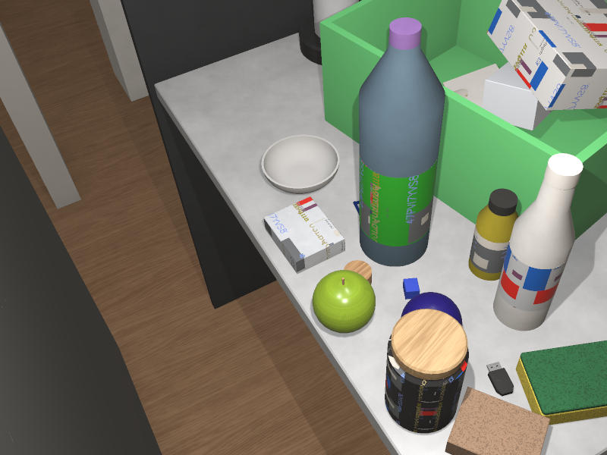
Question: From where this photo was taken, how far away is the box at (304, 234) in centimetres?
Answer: Roughly 82.9 cm.

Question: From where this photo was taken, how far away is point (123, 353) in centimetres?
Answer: Roughly 153.9 cm.

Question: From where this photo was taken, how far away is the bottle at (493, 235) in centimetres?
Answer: Roughly 73.3 cm.

